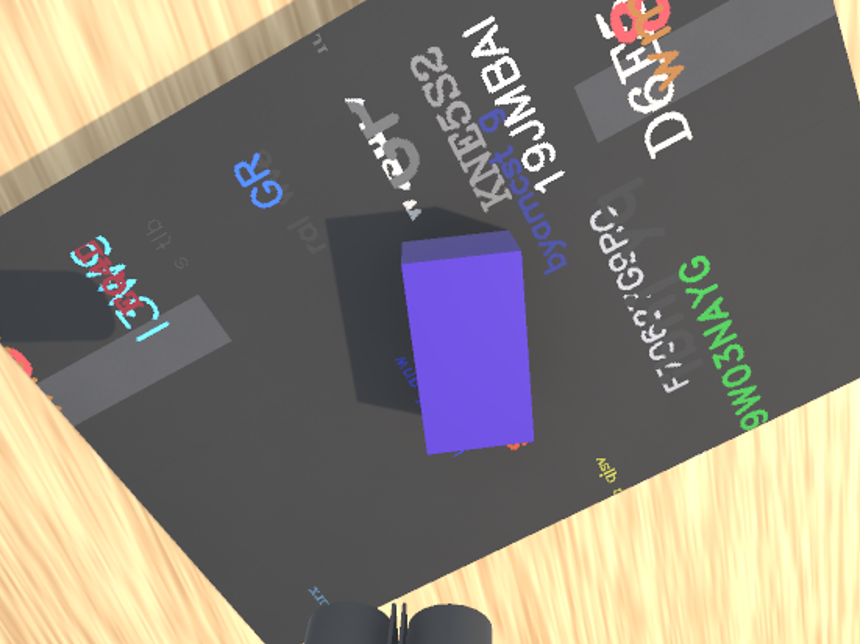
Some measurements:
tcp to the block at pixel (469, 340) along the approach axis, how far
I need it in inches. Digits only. 3.2
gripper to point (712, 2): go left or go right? right
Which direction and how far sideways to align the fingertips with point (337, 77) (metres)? left 0.022
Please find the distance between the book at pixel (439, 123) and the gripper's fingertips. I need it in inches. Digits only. 4.8
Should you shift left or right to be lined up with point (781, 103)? right
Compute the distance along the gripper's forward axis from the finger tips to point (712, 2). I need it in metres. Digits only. 0.125
